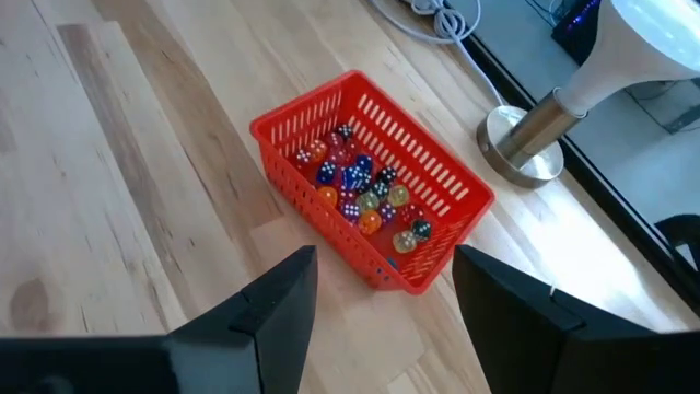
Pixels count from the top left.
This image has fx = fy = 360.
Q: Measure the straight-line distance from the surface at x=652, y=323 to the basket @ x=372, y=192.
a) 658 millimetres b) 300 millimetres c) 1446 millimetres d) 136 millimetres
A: b)
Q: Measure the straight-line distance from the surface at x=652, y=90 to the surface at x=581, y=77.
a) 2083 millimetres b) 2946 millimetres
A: b)
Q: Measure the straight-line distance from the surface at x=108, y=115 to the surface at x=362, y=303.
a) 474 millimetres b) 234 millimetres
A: b)
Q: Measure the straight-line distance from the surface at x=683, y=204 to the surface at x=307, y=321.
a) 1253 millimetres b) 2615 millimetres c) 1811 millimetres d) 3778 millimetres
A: b)
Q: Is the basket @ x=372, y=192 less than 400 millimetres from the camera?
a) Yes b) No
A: a)
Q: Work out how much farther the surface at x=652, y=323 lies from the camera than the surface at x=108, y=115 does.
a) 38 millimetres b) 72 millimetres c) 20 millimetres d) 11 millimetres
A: b)
